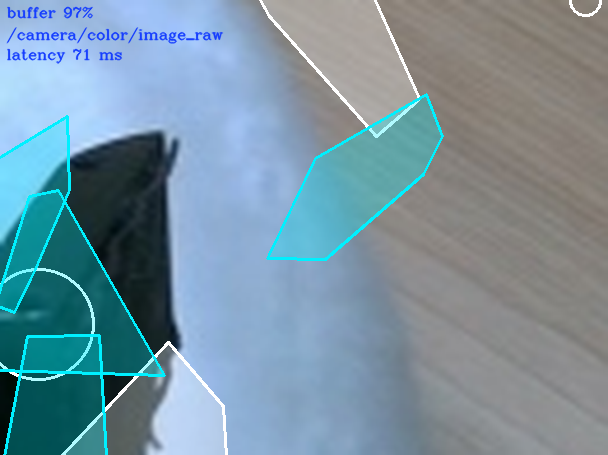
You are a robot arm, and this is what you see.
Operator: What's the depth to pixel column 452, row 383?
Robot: 7 inches, roughly.
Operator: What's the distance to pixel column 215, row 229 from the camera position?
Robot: Close to 7 inches.
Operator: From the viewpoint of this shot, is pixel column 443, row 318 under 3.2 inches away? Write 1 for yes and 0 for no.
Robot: 0
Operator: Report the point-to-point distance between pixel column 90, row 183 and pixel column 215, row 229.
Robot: Somewhere around 4 inches.
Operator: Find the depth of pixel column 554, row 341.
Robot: Estimated at 7 inches.
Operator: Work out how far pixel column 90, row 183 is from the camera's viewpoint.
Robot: Its depth is about 4 inches.
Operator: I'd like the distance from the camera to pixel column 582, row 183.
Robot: Close to 8 inches.
